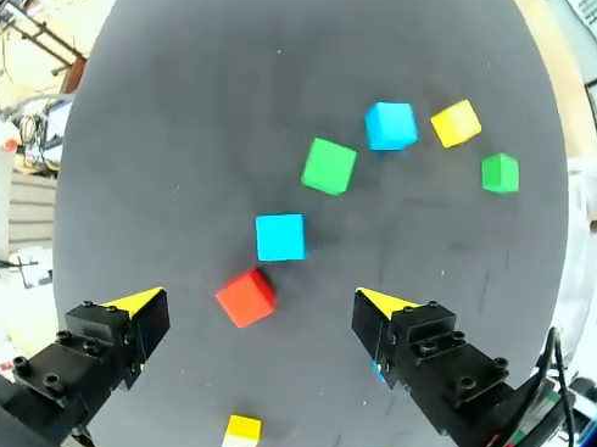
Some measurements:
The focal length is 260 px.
> If air were blown at the yellow cube @ column 456, row 123 from the outside inward toward the photo's middle, which way would the yellow cube @ column 456, row 123 be pushed, left or right?
left
> Suppose the picture is reflected across a vertical line. Would the green cube @ column 328, row 166 then sit to the left or right of the yellow cube @ column 456, row 123?
right
